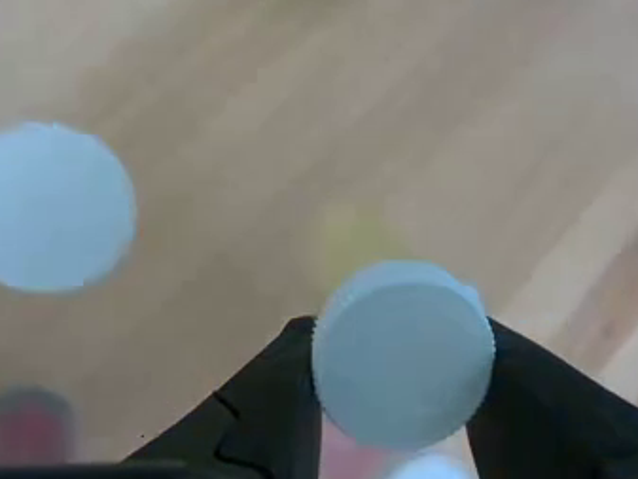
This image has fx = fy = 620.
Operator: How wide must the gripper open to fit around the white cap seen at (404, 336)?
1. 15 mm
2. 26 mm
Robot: 2
